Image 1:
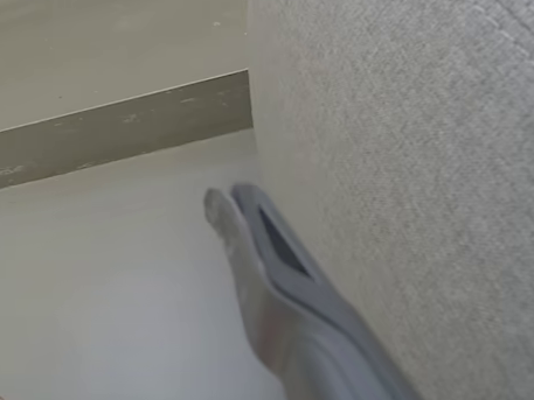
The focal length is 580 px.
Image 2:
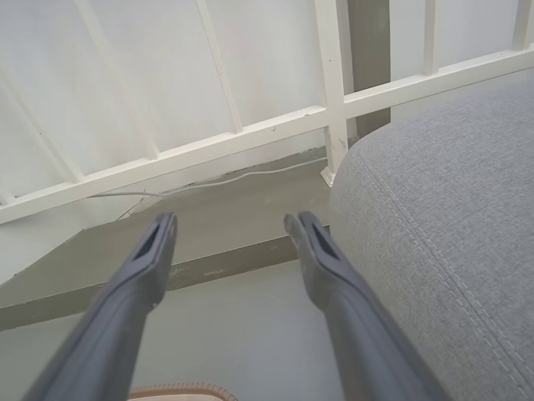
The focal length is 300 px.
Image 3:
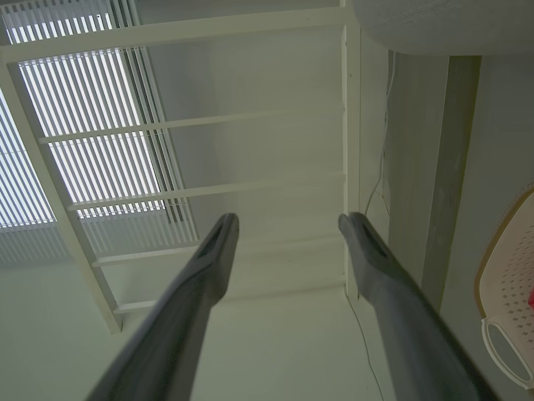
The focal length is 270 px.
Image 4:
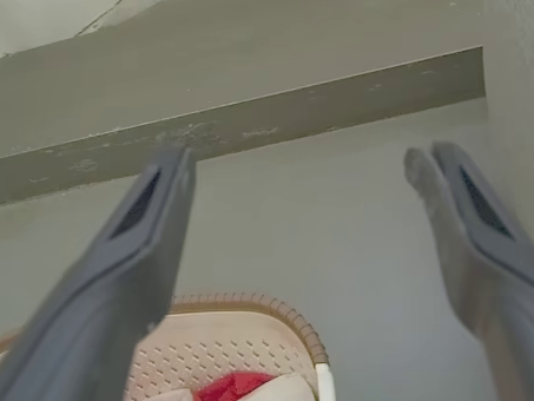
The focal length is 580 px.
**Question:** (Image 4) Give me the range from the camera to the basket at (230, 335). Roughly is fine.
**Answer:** That's 17 inches.

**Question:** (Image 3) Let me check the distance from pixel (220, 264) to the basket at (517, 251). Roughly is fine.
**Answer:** About 20 inches.

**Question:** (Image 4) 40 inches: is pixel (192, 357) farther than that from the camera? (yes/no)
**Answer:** No.

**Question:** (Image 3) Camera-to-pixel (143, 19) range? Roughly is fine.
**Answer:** Maybe 28 inches.

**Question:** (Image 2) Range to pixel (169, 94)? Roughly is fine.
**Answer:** I'd estimate 31 inches.

